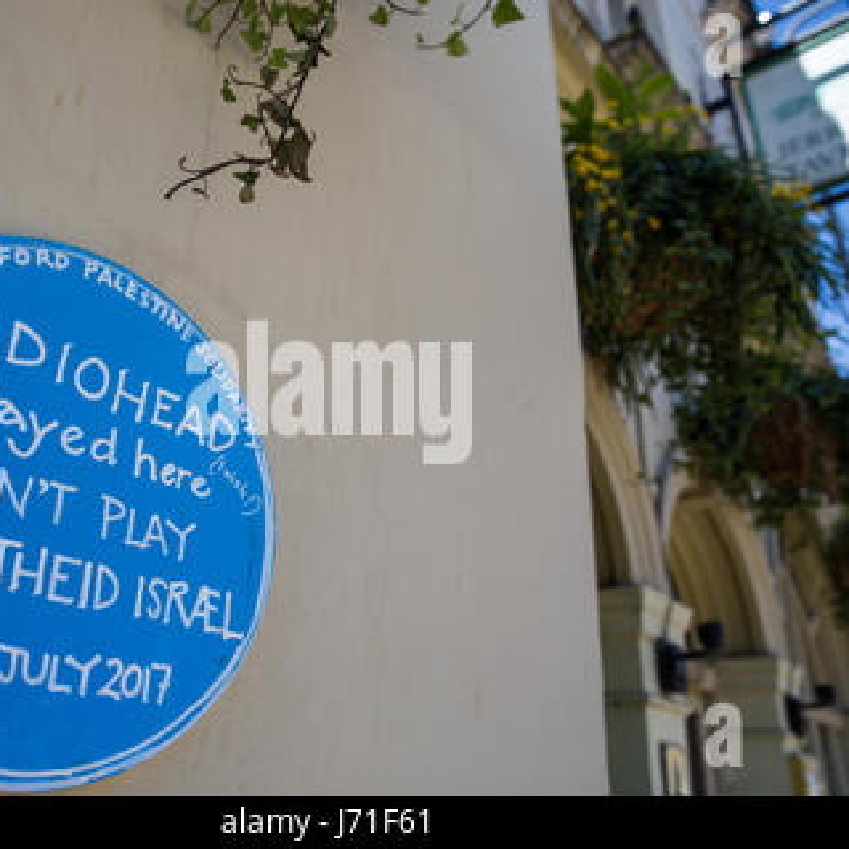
the trailing plant seen at column 683, row 245 depth (meters) = 2.48
the point at column 200, row 210 depth (meters) = 1.63
the point at column 184, row 476 depth (meters) = 1.51
the point at column 481, row 195 depth (meters) = 1.97
the point at column 603, row 428 depth (meters) = 2.98
d(the point at column 184, row 476, the trailing plant seen at column 683, row 245) (meters) = 1.36
